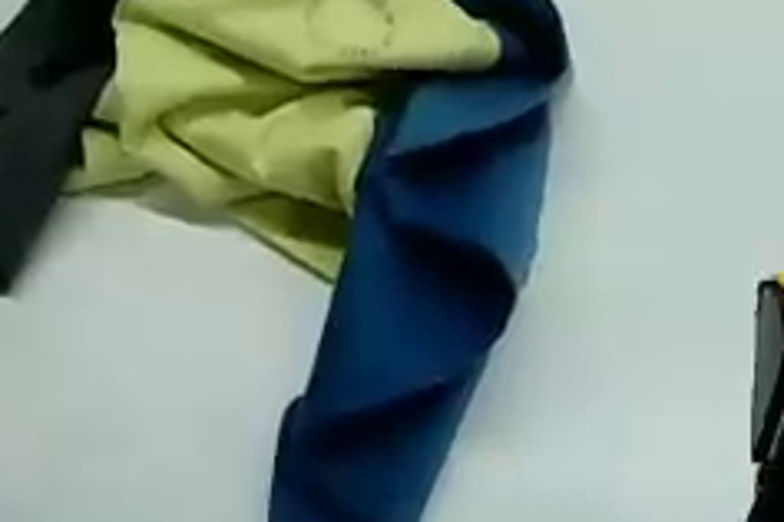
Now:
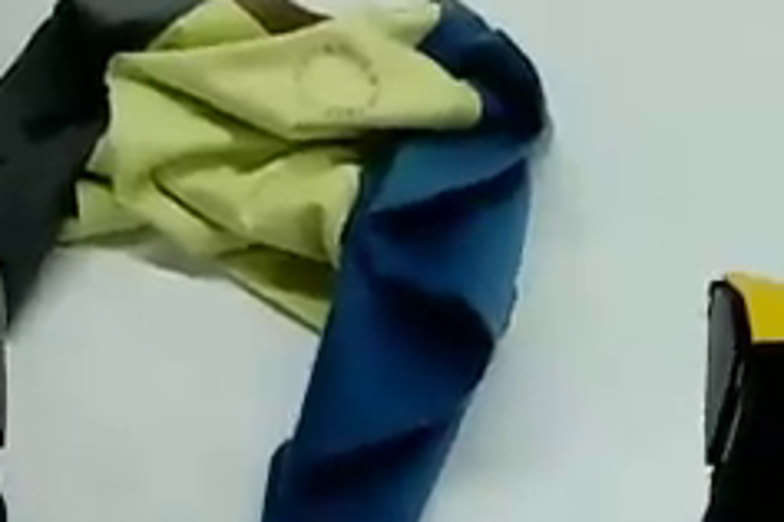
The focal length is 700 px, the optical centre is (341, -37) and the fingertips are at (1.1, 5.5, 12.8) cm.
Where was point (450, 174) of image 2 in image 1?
[467, 116]
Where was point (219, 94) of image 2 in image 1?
[229, 35]
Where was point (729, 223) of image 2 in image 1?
[751, 174]
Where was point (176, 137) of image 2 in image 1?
[185, 80]
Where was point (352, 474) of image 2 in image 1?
[368, 431]
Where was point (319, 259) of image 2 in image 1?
[332, 206]
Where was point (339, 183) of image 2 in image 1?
[353, 126]
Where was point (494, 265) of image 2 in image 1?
[514, 211]
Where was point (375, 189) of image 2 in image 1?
[390, 133]
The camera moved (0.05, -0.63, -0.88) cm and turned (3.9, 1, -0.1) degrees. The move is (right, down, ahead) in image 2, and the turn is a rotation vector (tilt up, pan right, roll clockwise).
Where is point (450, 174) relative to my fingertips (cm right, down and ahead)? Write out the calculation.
Match in image 1: (467, 116)
Lens distortion: small
Without the rotation = (467, 116) rotated by (-3.9, -1, 0.1) degrees = (456, 166)
Parallax in y = 166 − 174 = -8 px, too small to triangulate
Depth by eye ≈ 22.6 cm
Right of the camera ≈ 3.6 cm
Down from the camera ≈ 7.1 cm
Offset = (right, down, depth) − fingertips = (3.6, 7.1, 22.6) − (1.1, 5.5, 12.8) = (2.5, 1.6, 9.8) cm
Would the fingertips close on that exact spot? no
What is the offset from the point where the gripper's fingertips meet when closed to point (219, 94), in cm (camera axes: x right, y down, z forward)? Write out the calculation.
Match in image 1: (229, 35)
Lens distortion: too large to triangulate
Depth by eye ≈ 26.4 cm
Right of the camera ≈ -4.7 cm
Down from the camera ≈ 5.1 cm
Offset = (right, down, depth) − fingertips = (-4.7, 5.1, 26.4) − (1.1, 5.5, 12.8) = (-5.8, -0.4, 13.6) cm
Would the fingertips close on that exact spot? no
